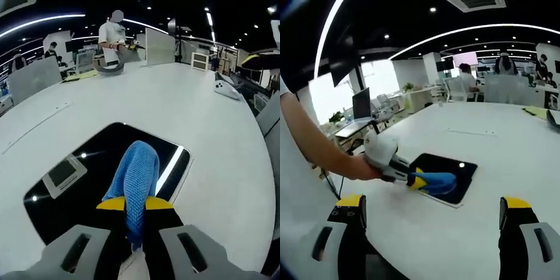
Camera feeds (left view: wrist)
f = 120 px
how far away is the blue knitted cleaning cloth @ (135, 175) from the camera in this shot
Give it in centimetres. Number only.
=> 10.8
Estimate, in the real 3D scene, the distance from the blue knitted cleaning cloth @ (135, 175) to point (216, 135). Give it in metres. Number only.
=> 0.204
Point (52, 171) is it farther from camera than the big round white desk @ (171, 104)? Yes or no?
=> No.
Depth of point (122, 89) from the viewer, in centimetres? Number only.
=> 41.7
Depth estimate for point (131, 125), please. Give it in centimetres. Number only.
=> 24.3
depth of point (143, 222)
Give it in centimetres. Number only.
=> 7.1
